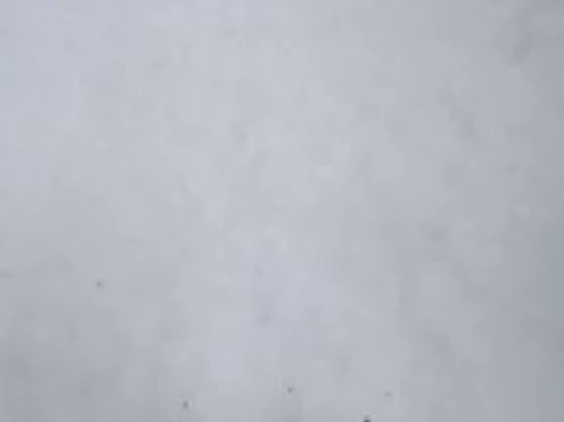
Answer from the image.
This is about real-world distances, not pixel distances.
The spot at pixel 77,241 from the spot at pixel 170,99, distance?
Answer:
Close to 4.2 centimeters.
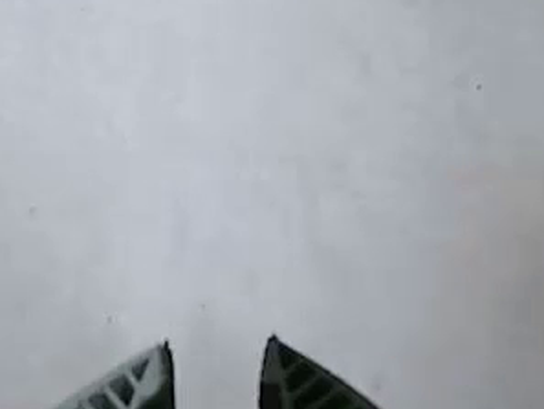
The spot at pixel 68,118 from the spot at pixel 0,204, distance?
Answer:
Close to 2.9 centimeters.
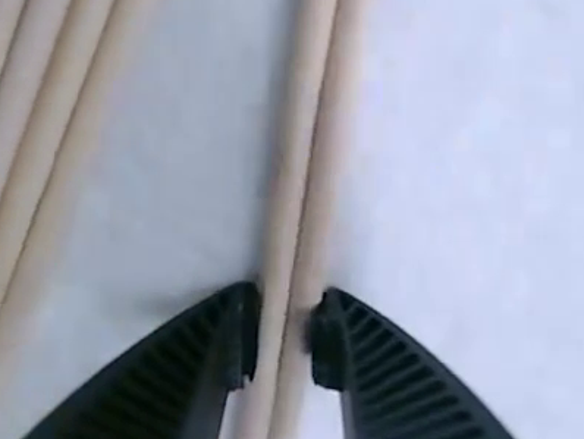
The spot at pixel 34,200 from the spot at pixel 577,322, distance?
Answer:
Close to 11.8 centimeters.
